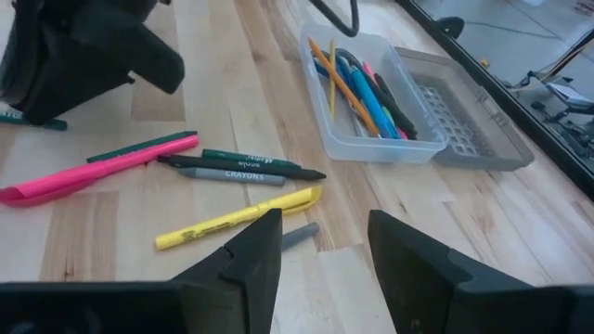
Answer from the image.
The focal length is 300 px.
For a grab at the centre of this view, which way would the grab be too far relative to the black pen at (182, 161), right or left?
A: left
B: right
Answer:
B
If a push sent the black pen at (182, 161) sliding away from the yellow highlighter at (298, 200), which direction would it head from the camera's viewpoint, right or left?
A: right
B: left
Answer:
B
Suppose the gripper grabbed at its current spot and missed the dark green pen at (209, 153); from the camera's view, was the dark green pen at (209, 153) to the right or left of the miss?
A: right
B: left
Answer:
B
